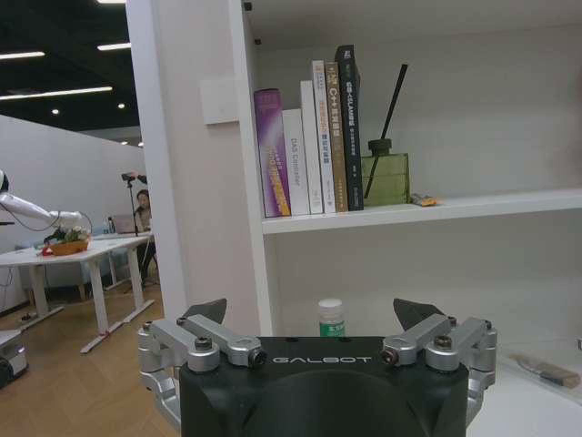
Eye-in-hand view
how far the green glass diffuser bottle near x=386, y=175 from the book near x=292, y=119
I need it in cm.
19.5 centimetres

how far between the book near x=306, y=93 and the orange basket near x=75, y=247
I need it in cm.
294.5 centimetres

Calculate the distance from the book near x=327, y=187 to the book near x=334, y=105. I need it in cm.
12.8 centimetres

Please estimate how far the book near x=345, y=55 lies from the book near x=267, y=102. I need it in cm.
13.9 centimetres

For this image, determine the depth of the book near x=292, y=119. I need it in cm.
56.9 centimetres

